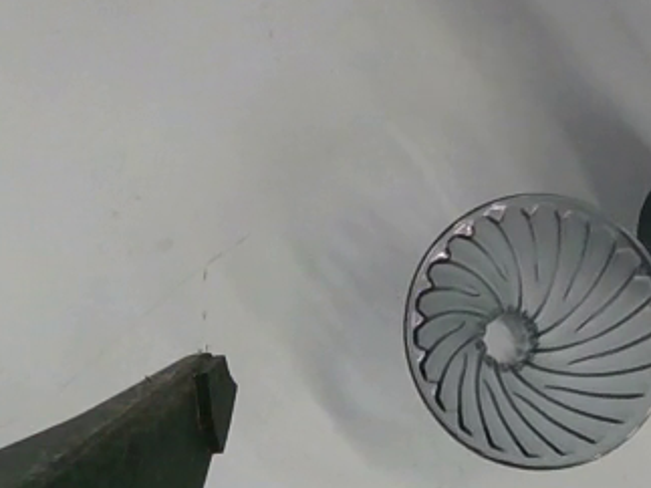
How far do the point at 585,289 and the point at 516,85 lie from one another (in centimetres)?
12.8

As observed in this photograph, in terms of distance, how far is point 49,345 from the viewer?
38.8cm

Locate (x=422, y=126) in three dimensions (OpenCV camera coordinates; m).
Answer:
(0.050, -0.060, 0.405)

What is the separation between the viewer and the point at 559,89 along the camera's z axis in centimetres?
40.7

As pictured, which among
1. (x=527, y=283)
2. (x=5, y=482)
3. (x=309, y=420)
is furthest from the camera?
(x=309, y=420)

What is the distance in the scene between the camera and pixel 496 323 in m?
0.370

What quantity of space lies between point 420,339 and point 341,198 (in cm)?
11.4

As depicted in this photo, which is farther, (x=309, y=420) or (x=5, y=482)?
(x=309, y=420)

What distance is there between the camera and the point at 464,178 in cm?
39.8

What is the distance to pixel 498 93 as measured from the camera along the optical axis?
40.7 cm

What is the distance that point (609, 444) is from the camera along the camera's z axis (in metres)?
0.291

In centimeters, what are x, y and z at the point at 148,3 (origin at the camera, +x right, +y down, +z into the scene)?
(-8.7, -12.1, 42.2)

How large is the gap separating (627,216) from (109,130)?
10.37 inches

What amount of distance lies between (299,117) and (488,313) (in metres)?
0.138

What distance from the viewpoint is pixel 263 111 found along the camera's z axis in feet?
1.340

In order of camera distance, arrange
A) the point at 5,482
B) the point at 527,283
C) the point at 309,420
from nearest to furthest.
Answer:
1. the point at 5,482
2. the point at 527,283
3. the point at 309,420

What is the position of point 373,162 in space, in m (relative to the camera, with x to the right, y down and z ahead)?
(0.025, -0.041, 0.402)

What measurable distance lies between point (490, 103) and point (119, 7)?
19.3 cm

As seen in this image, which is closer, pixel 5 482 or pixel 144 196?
pixel 5 482

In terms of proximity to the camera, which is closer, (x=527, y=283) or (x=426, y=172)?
(x=527, y=283)

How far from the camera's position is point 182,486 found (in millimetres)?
134

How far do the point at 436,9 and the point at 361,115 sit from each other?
0.072m

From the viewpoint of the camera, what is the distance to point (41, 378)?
38.5 centimetres
